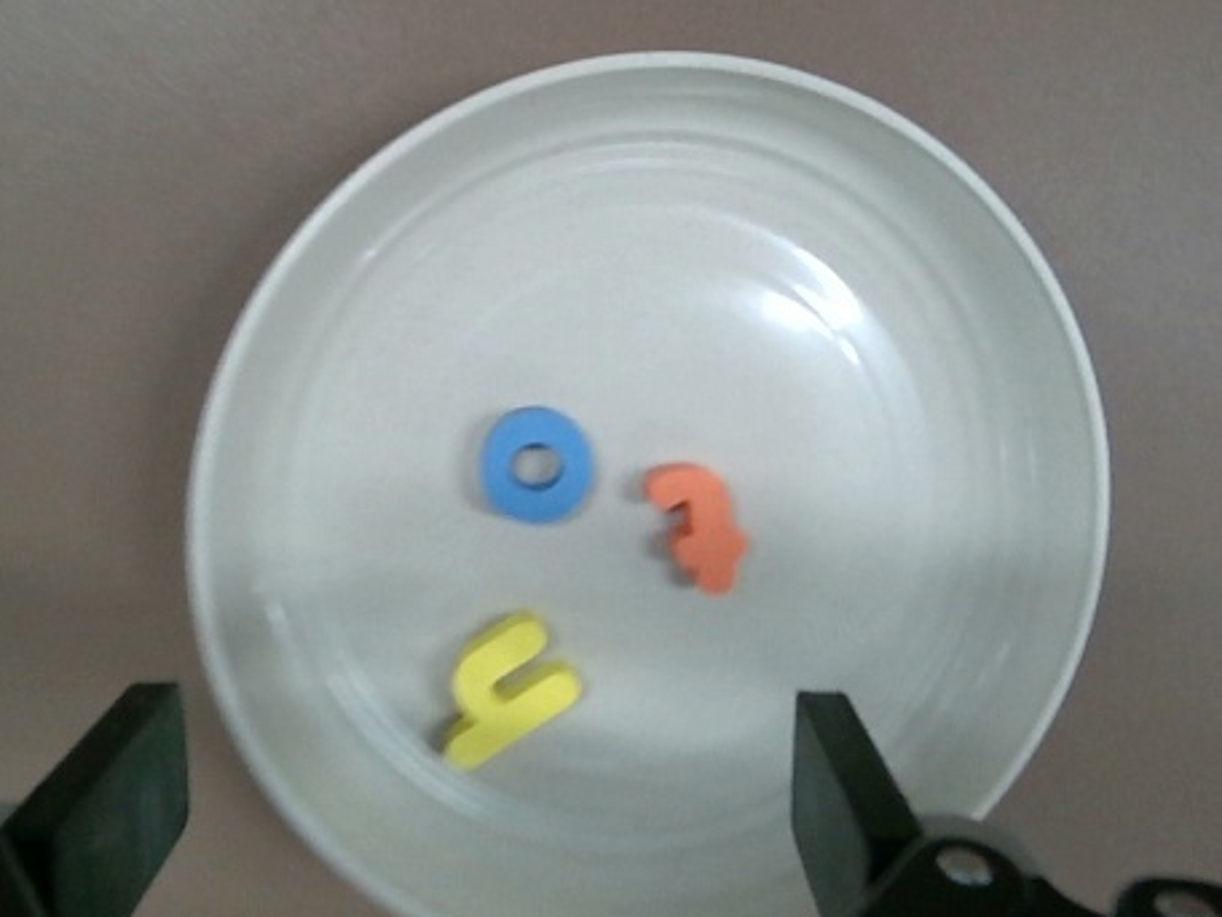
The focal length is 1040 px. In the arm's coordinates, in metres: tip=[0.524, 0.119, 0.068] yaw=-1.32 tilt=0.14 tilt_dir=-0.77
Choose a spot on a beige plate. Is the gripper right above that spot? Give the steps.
Beige plate: pixel (778, 226)
Going straight down, the gripper lands at: (477, 586)
Offset right in the image: about 0.069 m
Offset up in the image: about 0.081 m
Image right, in the arm's axes = (cos(yaw), sin(yaw)) = (cos(-1.32), sin(-1.32)) = (0.248, -0.969)
Image up, in the arm's axes = (-sin(yaw), cos(yaw)) = (0.969, 0.248)
Move = offset right * image right + offset up * image up = 0.069 * (0.248, -0.969) + 0.081 * (0.969, 0.248) = (0.096, -0.047) m
New position = tip + move = (0.524, 0.119) + (0.096, -0.047) = (0.620, 0.072) m
Distance to move = sqrt(0.096^2 + (-0.047)^2) = 0.107 m
Lined up (within 0.02 m)? 0.107 >= 0.02, so no
